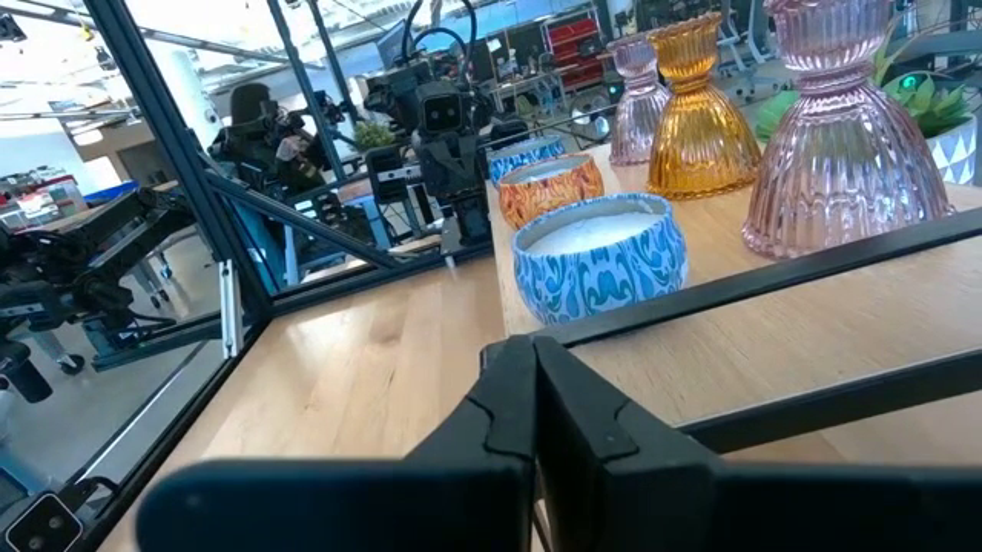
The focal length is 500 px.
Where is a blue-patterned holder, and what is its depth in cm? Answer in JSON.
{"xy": [577, 284], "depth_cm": 15.9}
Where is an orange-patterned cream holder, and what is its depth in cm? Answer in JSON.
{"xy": [547, 184], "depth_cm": 27.1}
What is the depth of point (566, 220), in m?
0.201
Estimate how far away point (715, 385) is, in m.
0.137
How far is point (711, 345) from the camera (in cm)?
15.5
